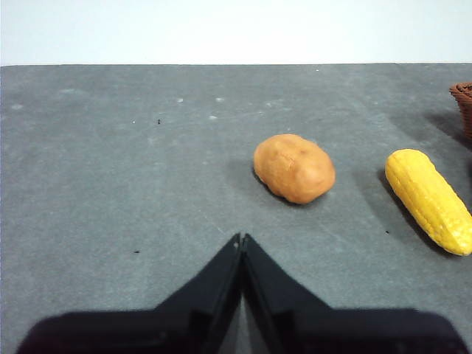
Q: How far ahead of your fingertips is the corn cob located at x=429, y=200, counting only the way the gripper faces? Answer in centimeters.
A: 14.8 cm
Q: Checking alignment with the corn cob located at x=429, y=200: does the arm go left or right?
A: Right
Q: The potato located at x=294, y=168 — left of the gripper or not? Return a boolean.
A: False
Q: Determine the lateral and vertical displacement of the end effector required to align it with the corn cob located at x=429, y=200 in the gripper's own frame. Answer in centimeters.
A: 16.1 cm right, 4.7 cm down
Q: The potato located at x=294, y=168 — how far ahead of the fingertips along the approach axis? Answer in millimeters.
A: 169 mm
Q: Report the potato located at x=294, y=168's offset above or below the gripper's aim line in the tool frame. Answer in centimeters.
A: 2.6 cm down
